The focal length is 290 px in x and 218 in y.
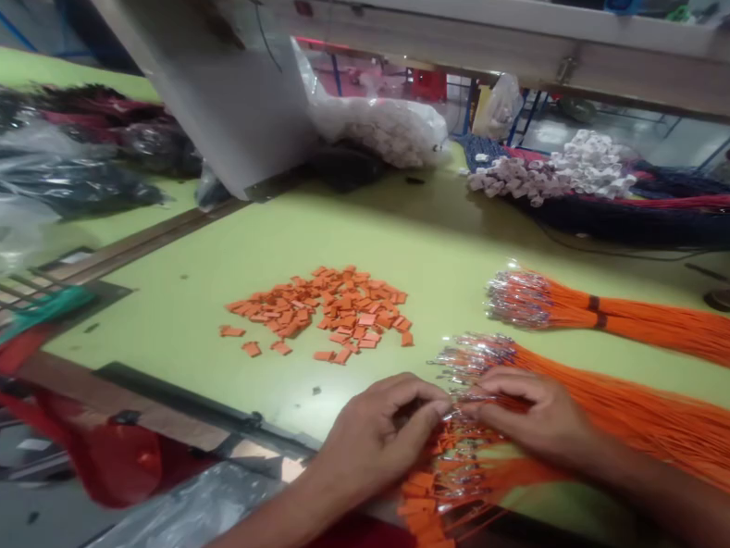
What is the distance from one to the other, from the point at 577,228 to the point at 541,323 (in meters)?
0.309

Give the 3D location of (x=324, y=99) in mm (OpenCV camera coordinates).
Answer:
(-75, -470, 644)

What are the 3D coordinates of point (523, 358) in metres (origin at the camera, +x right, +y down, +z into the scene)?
(0.178, 0.130, 0.303)

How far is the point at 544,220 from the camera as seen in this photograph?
498 mm

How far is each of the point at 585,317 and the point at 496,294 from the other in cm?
12.4

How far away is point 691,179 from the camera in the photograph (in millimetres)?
483

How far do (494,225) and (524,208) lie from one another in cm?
8.8

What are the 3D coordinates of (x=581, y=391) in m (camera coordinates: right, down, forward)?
(0.226, 0.169, 0.266)

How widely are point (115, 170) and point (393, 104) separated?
50.4 cm

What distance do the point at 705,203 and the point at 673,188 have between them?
4.68 inches

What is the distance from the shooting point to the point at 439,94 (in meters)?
3.363

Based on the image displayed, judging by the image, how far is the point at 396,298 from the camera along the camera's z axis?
0.403m

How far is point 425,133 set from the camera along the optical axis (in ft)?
1.989

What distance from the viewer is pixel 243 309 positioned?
0.431 meters

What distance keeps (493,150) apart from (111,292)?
31.25 inches

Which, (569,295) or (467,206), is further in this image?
(467,206)

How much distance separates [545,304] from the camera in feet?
1.077

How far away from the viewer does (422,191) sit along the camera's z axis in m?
0.630

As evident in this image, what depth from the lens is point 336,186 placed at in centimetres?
65.2

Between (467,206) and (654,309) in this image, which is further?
(467,206)
